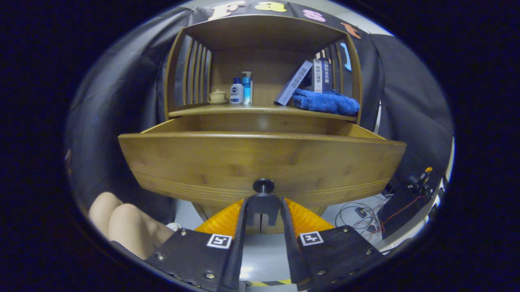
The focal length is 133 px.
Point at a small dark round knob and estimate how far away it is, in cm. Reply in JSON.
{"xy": [263, 185], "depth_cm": 16.8}
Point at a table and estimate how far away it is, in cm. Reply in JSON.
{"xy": [243, 109], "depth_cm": 30.9}
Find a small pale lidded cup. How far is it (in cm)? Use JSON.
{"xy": [217, 96], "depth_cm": 51.6}
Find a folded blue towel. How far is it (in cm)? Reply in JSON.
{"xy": [327, 102], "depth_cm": 28.8}
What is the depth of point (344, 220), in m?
0.602
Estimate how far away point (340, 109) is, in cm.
28.9
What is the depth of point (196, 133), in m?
0.147
